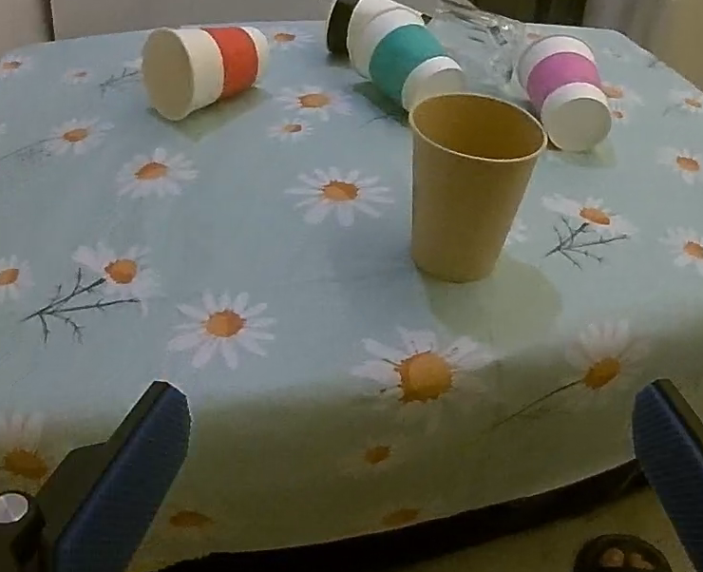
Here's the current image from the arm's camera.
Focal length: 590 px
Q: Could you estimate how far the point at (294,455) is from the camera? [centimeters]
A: 27.7 cm from the camera.
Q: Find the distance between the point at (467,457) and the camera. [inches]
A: Its depth is about 12.4 in.
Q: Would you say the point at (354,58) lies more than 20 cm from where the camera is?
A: yes
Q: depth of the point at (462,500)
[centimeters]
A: Maybe 35.3 cm.
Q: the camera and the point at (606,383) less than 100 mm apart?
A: no
